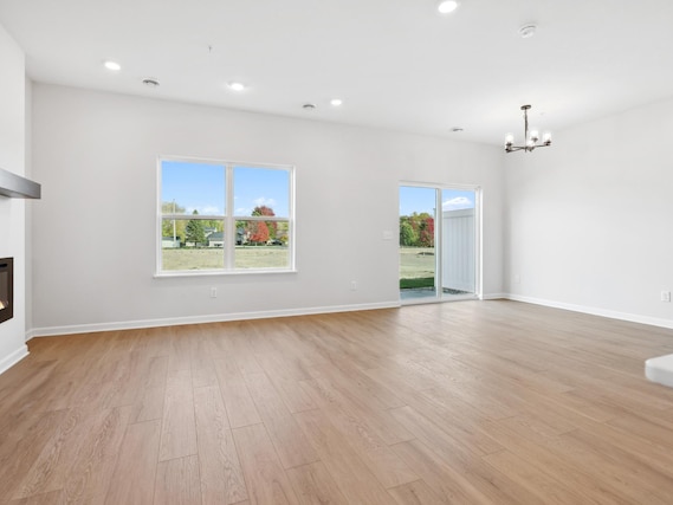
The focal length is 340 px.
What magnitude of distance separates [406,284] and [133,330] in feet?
13.9

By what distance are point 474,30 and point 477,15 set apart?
20 cm

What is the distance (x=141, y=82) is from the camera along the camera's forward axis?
3.77 m

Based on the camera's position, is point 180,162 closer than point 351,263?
Yes

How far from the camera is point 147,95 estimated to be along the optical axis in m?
4.11

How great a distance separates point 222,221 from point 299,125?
70.9 inches

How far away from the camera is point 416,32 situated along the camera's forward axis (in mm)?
2980

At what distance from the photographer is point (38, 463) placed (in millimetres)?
1601

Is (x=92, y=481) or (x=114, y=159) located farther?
(x=114, y=159)

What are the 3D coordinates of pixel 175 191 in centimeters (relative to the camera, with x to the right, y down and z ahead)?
(-213, -81, 443)

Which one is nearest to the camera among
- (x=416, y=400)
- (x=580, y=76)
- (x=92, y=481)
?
(x=92, y=481)

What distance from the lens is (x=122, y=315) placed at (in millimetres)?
4065

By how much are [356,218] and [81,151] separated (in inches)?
145

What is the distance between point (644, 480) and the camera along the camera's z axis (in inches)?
63.1

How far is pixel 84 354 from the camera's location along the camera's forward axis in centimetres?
317

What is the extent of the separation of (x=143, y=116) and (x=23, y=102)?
1268 millimetres

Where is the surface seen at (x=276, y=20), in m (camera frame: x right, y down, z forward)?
(-0.50, -1.89, 2.78)

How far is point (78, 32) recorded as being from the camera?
112 inches

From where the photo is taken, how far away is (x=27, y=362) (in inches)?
115

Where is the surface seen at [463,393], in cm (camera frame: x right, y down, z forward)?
(89, 100, 250)

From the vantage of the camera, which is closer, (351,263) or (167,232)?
(167,232)

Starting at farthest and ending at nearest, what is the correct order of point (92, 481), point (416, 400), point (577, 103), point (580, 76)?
1. point (577, 103)
2. point (580, 76)
3. point (416, 400)
4. point (92, 481)

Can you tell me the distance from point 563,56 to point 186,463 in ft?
14.6
